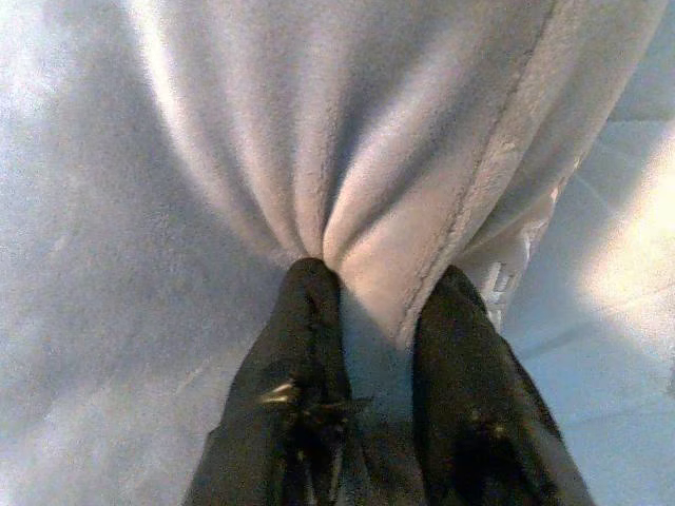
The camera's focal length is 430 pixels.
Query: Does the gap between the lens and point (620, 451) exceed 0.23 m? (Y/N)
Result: N
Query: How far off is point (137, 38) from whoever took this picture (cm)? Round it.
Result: About 8 cm
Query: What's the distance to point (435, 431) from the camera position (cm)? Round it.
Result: About 7 cm
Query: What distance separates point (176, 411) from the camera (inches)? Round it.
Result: About 4 in
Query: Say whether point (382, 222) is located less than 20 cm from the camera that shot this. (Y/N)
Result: Y
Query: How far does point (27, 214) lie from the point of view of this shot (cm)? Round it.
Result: About 9 cm
